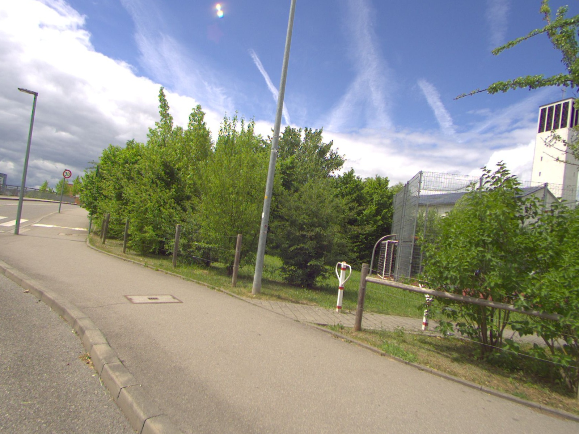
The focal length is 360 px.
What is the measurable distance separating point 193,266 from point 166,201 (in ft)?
7.80

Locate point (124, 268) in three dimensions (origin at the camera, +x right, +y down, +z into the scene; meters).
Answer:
(-3.93, 1.17, 8.32)

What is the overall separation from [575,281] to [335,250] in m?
4.92

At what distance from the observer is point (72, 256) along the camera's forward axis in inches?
356

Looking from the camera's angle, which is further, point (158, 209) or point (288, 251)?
point (158, 209)

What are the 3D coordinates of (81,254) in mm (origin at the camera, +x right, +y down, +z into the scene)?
(-5716, 992, 9572)

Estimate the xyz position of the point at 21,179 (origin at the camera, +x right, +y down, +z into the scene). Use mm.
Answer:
(-9592, -1283, 12466)

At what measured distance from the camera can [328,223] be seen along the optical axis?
9187 millimetres

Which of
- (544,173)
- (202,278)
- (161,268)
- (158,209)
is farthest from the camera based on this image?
(544,173)

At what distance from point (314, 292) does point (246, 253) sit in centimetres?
194

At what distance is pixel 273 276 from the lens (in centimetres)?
1065

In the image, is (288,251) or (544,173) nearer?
(288,251)

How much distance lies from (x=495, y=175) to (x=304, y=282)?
500cm

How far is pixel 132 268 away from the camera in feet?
28.1

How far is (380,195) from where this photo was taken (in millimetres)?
23088

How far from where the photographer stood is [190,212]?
1041cm

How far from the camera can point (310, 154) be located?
29.4 meters

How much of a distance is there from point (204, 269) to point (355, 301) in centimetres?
409

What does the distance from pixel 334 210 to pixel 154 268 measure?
15.6 feet

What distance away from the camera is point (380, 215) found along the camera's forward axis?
2341 cm

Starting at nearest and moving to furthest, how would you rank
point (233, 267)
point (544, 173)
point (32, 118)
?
point (233, 267), point (32, 118), point (544, 173)

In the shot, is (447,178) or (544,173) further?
(544,173)

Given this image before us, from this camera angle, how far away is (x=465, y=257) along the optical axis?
4575 mm
